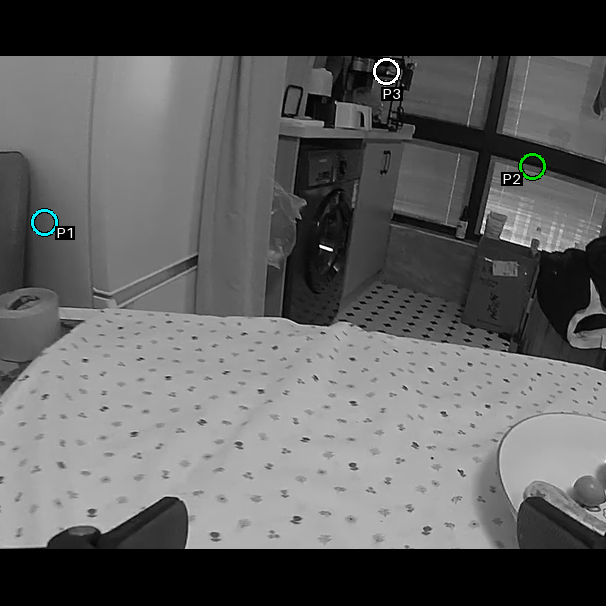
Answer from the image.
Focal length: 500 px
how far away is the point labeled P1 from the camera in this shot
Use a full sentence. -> Relative to the camera, the point labeled P1 sits at a depth of 0.99m.
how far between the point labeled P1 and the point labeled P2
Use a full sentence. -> In the real scene, the point labeled P1 and the point labeled P2 are separated by 2.43m, point to point.
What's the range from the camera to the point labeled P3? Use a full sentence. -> From the viewpoint of this photo, the point labeled P3 is 2.60m away.
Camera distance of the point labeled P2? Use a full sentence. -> Looking through the camera, the point labeled P2 is about 2.51m away.
